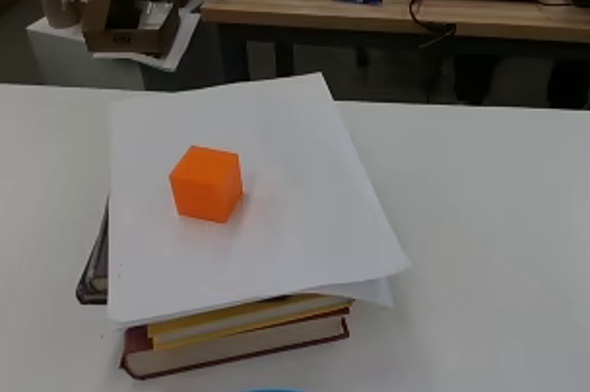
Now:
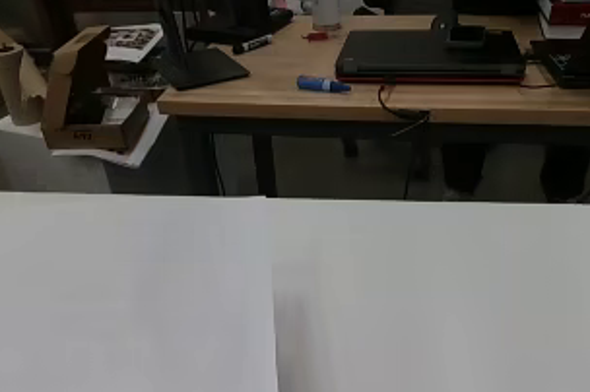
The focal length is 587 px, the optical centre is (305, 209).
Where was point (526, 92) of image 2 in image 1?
[544, 9]
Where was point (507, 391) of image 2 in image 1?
[524, 245]
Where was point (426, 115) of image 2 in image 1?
[452, 28]
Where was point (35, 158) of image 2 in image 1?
[74, 59]
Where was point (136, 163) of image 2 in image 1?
[172, 68]
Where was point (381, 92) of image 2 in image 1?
[412, 4]
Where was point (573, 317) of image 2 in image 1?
[577, 195]
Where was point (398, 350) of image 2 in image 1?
[442, 216]
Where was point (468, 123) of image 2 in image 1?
[490, 37]
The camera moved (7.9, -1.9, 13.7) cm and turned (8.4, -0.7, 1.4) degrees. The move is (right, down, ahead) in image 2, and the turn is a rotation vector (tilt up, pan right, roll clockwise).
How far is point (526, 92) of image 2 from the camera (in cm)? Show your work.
Same point in image 1: (544, 9)
Lens distortion: small
With the camera's turn undone = (544, 9) rotated by (-8.4, 0.7, -1.4) degrees = (539, 95)
Shift in x = 539 - 526 = 13 px
Pixels from centre = 539 - 305 = 234 px
Depth = (focal length · move right - pixels from centre · move ahead) / shift = (587 · 7.9 - 234 · 13.7) / 13 = (4637.3 - 3205.8) / 13 = 1431.5 / 13 = 110.1 cm
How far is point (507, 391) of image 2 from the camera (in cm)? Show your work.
Same point in image 1: (524, 245)
Lens distortion: small
With the camera's turn undone = (524, 245) rotated by (-8.4, 0.7, -1.4) degrees = (538, 328)
Shift in y = 328 - 391 = -63 px
Pixels from centre = 328 - 209 = 119 px
Depth = (focal length · move down - pixels from centre · move ahead) / shift = (587 · (-1.9) - 119 · 13.7) / (-63) = (-1115.3 - 1630.3) / (-63) = -2745.6 / (-63) = 43.6 cm
